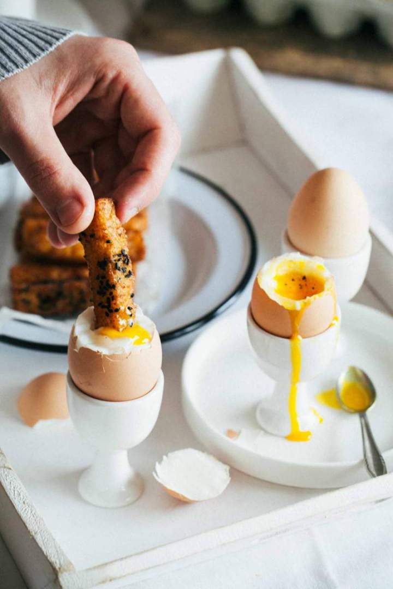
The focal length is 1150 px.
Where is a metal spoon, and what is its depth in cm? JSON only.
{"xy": [366, 432], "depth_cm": 63.5}
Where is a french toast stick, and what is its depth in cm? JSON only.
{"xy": [109, 267], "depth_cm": 56.0}
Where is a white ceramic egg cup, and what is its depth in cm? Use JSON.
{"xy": [113, 442], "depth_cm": 57.0}
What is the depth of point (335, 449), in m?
0.64
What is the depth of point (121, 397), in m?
0.55
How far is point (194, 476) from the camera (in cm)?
61.2
